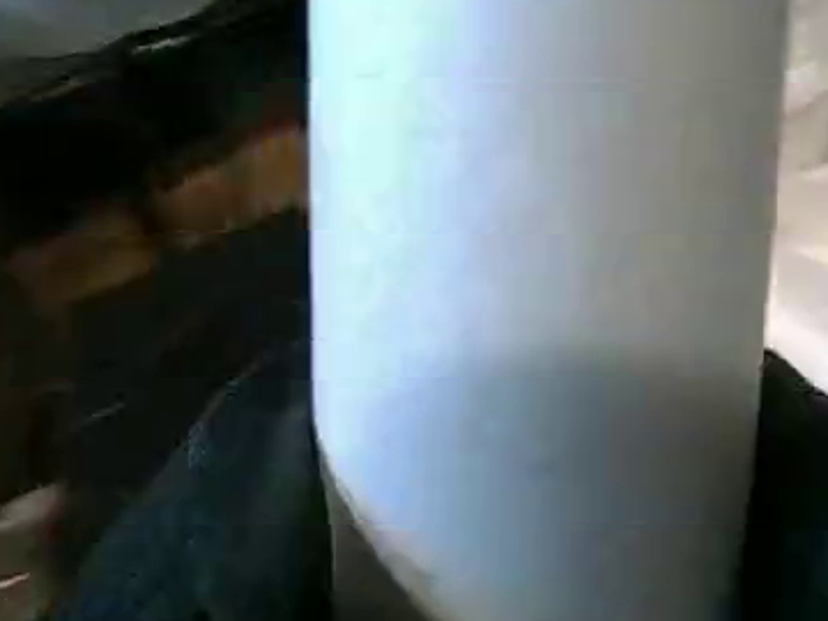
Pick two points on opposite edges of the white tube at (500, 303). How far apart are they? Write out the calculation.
Real size ≈ 3.7 cm
Opposite edges: (316, 303), (762, 303)
Apparent size = 762 − 316 = 446 px
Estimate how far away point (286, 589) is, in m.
0.07
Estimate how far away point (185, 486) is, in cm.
7.4
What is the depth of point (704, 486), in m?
0.07
